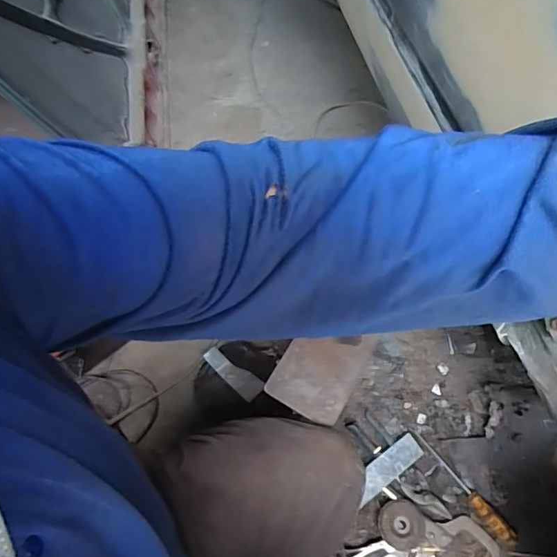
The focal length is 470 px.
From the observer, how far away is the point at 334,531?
61.7 centimetres

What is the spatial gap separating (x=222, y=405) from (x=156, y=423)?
0.14 meters

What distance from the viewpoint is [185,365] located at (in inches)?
39.82

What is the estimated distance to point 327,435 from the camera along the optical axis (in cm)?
66.6

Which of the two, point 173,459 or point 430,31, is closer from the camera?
point 430,31

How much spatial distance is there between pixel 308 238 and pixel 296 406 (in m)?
0.52

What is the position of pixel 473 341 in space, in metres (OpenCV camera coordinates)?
(0.440, 0.143, 1.063)

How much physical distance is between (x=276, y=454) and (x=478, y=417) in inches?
21.61

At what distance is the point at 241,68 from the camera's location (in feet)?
4.92

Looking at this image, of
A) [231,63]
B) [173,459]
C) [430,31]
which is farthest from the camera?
[231,63]

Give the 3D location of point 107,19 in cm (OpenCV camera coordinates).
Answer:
(-47.8, -72.4, 130.4)

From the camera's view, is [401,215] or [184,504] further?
[184,504]

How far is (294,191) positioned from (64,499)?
0.712 ft

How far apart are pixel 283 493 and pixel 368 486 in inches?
13.53

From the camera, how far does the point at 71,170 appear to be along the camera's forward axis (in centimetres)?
24.1

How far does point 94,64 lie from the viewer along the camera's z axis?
1.20 metres

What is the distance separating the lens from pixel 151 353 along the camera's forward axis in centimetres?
102.2

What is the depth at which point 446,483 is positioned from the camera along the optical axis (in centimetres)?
90.7

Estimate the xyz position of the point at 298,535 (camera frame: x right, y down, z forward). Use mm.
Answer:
(24, 320, 582)

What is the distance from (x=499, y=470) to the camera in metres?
0.91

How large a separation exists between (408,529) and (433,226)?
0.80 metres

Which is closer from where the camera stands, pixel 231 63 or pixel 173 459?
pixel 173 459

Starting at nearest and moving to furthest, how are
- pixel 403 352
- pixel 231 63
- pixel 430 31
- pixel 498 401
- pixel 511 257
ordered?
pixel 511 257 → pixel 430 31 → pixel 498 401 → pixel 403 352 → pixel 231 63
